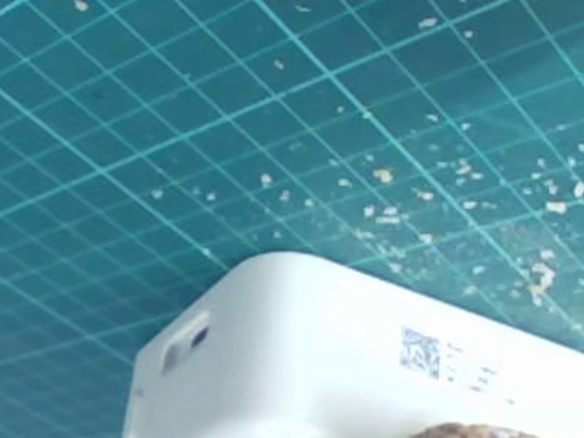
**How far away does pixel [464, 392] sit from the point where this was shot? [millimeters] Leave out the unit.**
338

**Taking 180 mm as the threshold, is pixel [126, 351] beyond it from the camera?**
Yes

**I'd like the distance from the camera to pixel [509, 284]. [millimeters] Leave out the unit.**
340

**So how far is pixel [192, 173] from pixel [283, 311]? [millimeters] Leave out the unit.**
51

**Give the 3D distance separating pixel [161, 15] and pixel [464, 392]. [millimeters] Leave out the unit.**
153

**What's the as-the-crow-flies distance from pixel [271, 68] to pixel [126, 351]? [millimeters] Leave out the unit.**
169

